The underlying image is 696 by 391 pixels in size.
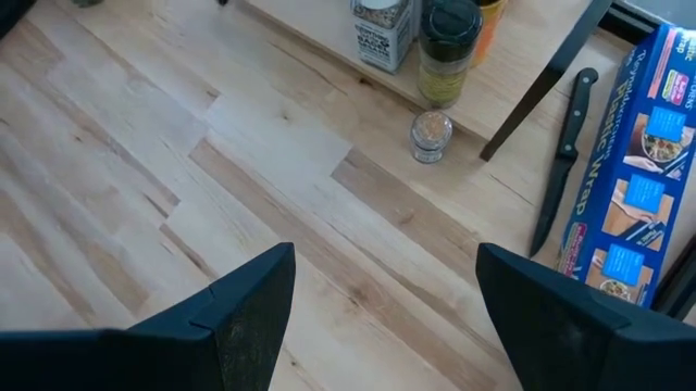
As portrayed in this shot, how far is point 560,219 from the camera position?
1.166 feet

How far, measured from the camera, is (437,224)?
373 mm

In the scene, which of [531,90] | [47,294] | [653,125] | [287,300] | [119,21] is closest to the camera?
[287,300]

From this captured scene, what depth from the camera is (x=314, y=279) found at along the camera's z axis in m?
0.379

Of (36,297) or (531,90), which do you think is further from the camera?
(36,297)

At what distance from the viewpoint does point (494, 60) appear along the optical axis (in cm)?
35.2

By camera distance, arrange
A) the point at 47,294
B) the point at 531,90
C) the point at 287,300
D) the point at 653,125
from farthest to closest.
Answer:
the point at 47,294
the point at 653,125
the point at 531,90
the point at 287,300

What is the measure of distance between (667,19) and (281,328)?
19.66 inches

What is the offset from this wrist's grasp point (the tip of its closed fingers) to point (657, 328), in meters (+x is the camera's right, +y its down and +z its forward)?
(0.040, 0.003, -0.051)

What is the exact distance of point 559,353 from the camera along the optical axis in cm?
7.0

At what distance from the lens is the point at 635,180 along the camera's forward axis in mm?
300

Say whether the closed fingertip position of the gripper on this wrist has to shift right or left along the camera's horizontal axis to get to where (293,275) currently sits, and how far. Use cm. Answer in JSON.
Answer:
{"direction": "left", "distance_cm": 2.9}

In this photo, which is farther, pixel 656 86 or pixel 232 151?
pixel 232 151

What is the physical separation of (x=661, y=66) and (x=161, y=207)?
0.537 m

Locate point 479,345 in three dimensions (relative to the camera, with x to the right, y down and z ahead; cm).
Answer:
(12.2, 14.7, 34.4)

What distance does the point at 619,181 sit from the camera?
302 mm

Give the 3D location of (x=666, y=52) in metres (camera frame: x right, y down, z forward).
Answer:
(0.285, -0.132, 0.319)

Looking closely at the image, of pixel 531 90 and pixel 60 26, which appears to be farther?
pixel 60 26

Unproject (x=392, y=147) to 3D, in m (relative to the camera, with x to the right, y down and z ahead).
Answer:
(0.042, -0.055, 0.396)

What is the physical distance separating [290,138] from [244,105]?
76mm

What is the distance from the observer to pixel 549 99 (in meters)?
0.382

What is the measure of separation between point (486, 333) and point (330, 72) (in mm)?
337

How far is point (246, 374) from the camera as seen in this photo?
7.1 cm

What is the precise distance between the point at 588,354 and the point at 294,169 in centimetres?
36.6

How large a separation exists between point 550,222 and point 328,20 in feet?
1.044

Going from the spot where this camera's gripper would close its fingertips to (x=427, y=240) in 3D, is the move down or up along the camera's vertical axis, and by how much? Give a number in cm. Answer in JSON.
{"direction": "down", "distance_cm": 2.8}

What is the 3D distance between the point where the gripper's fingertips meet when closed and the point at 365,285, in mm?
272
